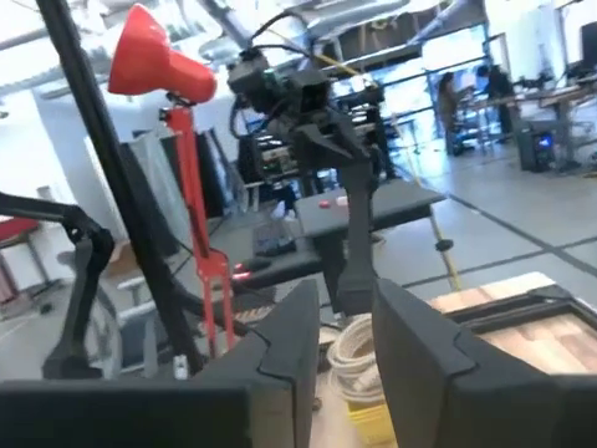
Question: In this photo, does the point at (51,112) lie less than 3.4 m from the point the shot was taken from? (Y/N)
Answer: N

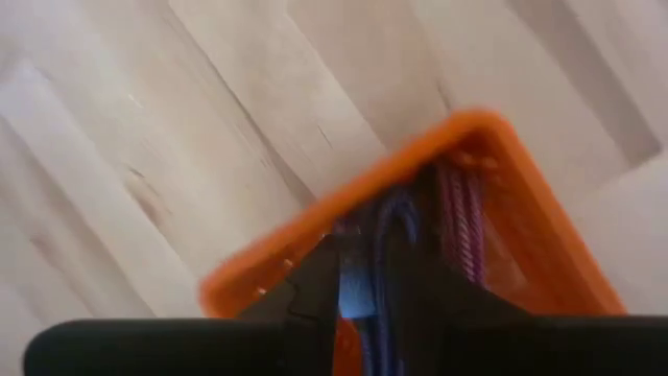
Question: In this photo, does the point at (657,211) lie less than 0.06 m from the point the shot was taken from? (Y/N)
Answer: N

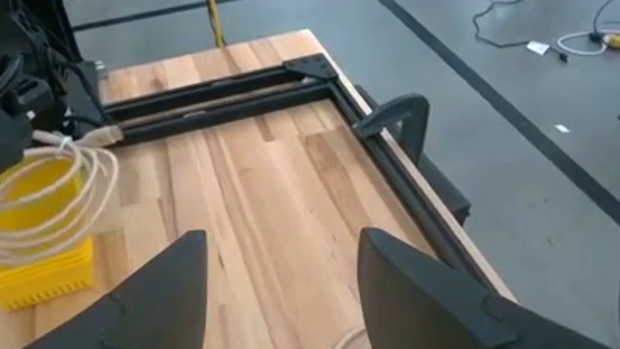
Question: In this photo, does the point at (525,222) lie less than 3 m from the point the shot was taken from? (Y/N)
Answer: Y

